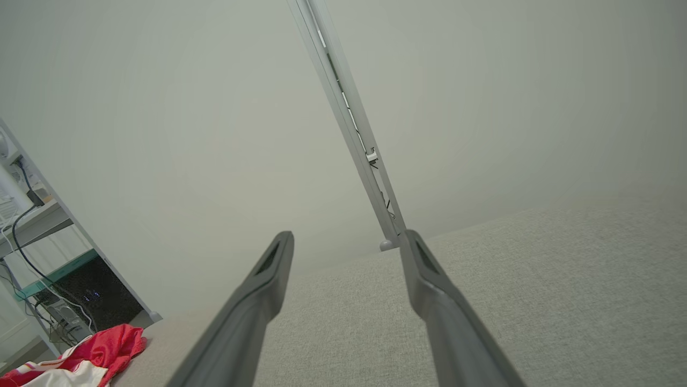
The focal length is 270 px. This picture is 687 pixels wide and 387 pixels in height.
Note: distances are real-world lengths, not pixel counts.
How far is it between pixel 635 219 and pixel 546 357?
0.232m

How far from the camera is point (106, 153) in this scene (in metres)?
0.761

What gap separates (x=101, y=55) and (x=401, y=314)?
3.093ft

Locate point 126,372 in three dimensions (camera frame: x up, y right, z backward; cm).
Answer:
(-27.3, -37.3, -43.8)

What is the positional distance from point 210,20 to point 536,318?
0.818 metres

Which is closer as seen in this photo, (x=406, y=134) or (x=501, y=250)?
(x=501, y=250)

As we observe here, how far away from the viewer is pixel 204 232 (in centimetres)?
81.7

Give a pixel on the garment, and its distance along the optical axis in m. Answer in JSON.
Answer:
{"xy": [80, 360], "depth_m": 0.428}

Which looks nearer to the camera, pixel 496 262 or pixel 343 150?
pixel 496 262

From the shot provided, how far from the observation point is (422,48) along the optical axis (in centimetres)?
57.5

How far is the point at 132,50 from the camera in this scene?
25.40 inches

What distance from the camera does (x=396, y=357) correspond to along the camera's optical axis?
0.835 ft

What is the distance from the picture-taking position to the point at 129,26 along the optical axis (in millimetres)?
624

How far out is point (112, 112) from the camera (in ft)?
2.339

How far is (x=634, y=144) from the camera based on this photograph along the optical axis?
57.3 cm

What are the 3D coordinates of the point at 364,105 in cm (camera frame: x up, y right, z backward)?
(26.1, 4.9, -63.5)

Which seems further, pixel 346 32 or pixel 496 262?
pixel 346 32

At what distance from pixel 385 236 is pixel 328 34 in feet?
1.692
